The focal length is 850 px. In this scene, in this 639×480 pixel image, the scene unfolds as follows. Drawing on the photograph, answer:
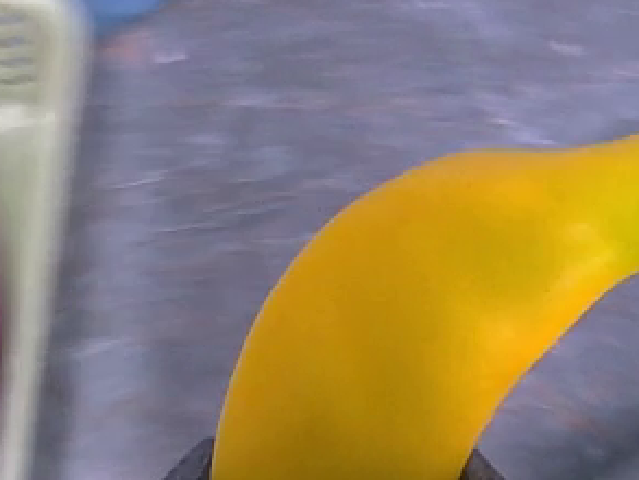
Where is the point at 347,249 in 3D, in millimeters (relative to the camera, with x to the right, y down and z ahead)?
(4, 1, 104)

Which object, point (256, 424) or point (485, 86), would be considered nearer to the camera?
point (256, 424)

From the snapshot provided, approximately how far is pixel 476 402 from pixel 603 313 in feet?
1.057

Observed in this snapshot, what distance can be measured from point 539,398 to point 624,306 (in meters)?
0.065

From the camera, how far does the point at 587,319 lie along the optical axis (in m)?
0.399

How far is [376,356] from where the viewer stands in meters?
0.100

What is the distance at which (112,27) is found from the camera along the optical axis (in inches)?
14.33

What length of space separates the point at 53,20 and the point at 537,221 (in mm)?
216

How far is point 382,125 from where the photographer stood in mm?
389

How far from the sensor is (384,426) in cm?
10.1

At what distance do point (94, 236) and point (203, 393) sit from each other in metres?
0.077

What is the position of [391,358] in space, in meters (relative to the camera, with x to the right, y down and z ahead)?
(0.009, 0.014, 0.099)

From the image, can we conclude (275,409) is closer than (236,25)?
Yes

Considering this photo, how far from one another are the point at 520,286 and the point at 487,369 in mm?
11

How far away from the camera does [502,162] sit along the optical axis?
10.0 centimetres

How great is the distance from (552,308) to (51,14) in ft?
0.718

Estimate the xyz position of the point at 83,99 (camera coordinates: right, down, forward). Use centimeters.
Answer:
(-9.5, -5.6, 35.6)

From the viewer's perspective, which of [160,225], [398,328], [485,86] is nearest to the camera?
[398,328]

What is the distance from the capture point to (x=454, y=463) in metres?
0.106

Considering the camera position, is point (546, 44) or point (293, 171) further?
point (546, 44)

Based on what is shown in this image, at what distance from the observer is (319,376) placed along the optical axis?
10.2 cm

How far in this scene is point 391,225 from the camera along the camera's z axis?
10.2 cm

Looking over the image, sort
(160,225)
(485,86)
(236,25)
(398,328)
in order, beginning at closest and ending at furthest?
(398,328) < (160,225) < (236,25) < (485,86)
